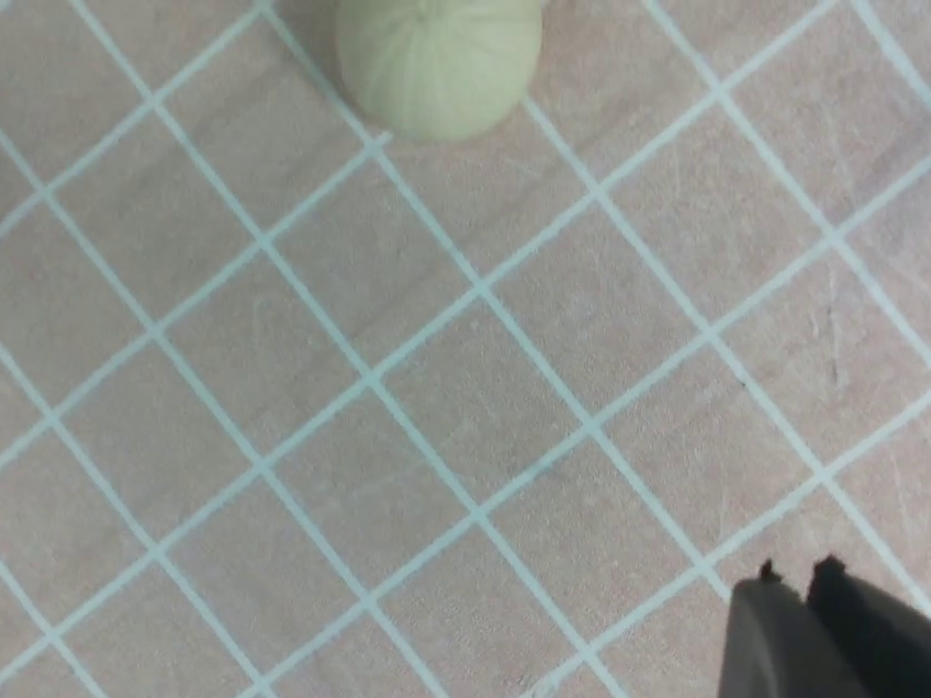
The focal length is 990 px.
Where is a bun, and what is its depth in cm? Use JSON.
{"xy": [437, 60], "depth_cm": 23.9}
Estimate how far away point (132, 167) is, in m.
0.28
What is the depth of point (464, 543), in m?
0.28
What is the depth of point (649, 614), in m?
0.28
